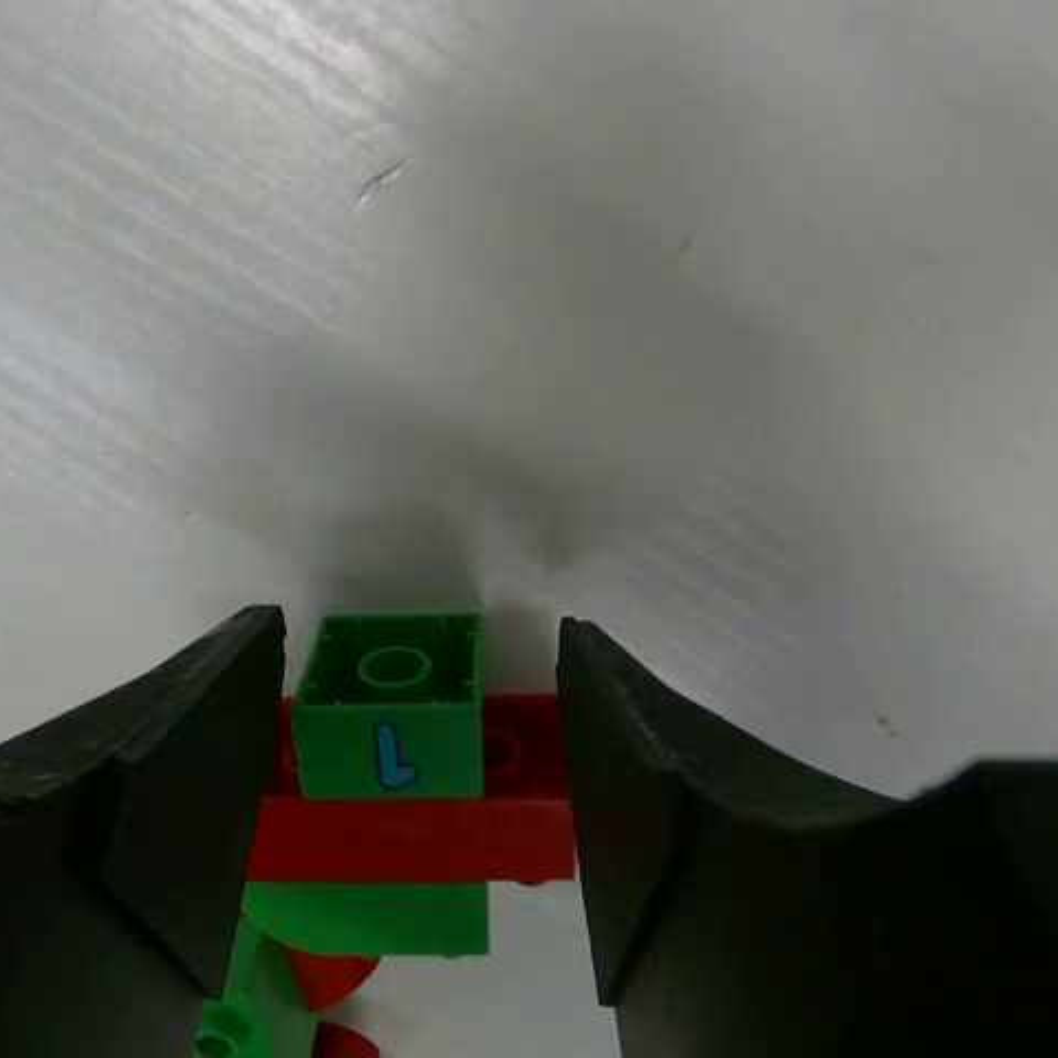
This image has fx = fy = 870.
> Work out how far the lego seen at (325, 915) is from the camera's viewpoint.
16 centimetres
> narrower than 7 centimetres, the square green plastic brick seen at (389, 704)?
Yes
> Straight-line distance, the lego seen at (325, 915) to the square green plastic brick seen at (389, 704)?
5 centimetres
> Estimate the camera's range to the square green plastic brick seen at (389, 704).
14 centimetres
